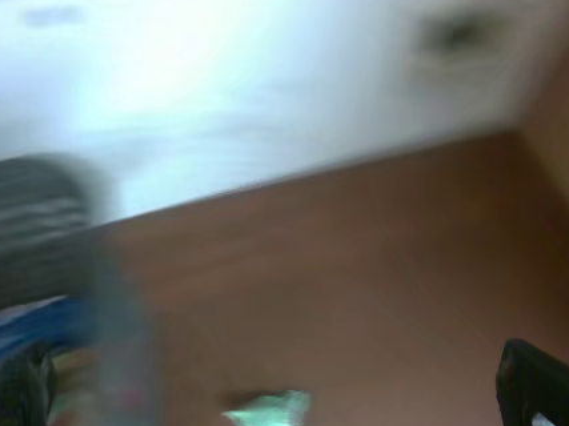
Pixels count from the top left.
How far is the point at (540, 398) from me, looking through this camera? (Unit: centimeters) I'd estimate 8.0 cm.
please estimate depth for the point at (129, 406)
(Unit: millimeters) 416 mm.
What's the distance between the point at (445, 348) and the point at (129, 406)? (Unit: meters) 0.368 m or so.
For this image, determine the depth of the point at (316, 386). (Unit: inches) Its depth is about 20.5 in.
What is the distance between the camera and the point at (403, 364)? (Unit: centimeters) 52.9 cm, roughly.
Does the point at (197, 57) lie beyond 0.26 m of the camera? yes
